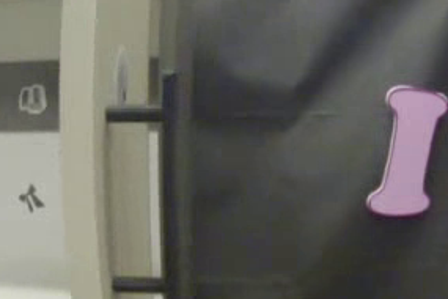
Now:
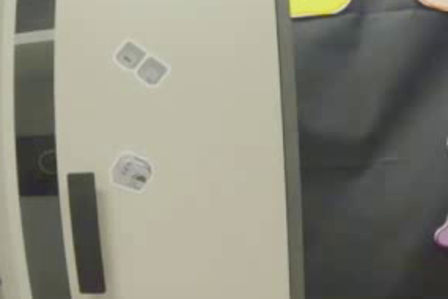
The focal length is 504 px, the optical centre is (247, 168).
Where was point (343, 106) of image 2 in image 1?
[272, 51]
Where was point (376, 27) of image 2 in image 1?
out of view
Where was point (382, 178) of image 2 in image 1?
[310, 135]
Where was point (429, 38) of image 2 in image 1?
out of view
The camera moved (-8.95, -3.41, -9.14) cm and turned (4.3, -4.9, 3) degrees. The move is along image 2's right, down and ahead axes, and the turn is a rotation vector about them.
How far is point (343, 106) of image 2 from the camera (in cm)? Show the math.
Same point in image 1: (272, 51)
Lens distortion: too large to triangulate
Estimated depth ≈ 110.1 cm
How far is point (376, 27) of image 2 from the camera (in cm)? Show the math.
Same point in image 1: out of view, so can't triangulate
Estimated depth ≈ 109.0 cm
